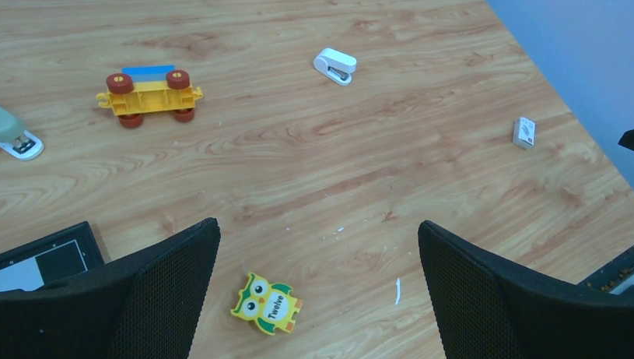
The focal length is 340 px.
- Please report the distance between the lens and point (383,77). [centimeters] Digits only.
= 58.5
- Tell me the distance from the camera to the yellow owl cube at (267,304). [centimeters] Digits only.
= 36.5
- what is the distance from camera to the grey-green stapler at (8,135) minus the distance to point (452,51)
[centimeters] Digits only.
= -32.2
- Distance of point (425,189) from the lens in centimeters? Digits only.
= 50.5
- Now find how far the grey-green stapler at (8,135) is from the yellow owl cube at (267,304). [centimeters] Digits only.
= 32.1
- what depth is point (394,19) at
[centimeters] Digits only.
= 66.1
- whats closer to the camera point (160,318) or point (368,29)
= point (160,318)
